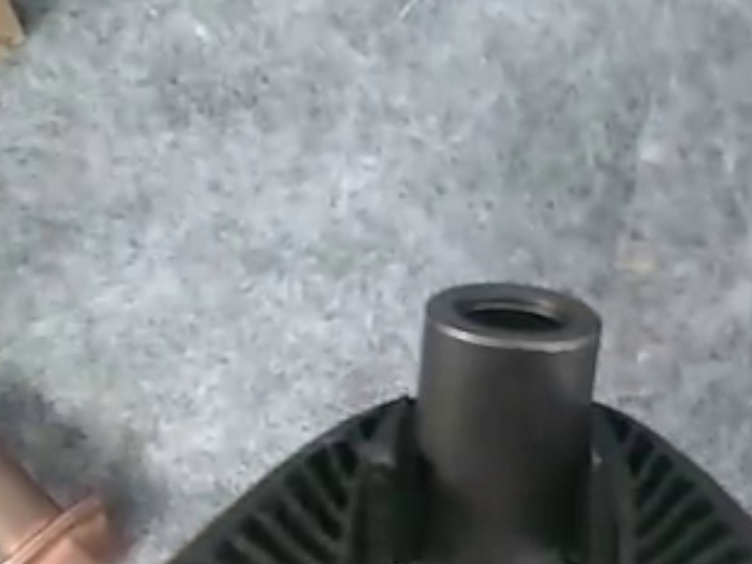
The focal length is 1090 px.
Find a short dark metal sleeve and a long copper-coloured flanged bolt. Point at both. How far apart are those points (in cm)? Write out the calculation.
Short dark metal sleeve: pixel (508, 354), depth ≈ 11.5 cm
Long copper-coloured flanged bolt: pixel (56, 550), depth ≈ 14.7 cm
Gap across the image ≈ 6.8 cm
Depth gap = 14.7 - 11.5 = 3.2 cm
Total distance = √(gap across the image² + depth gap²) = √(6.8² + 3.2²) = 7.5 cm
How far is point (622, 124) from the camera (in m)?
0.15
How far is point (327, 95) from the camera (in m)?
0.15
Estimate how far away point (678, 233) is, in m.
0.15
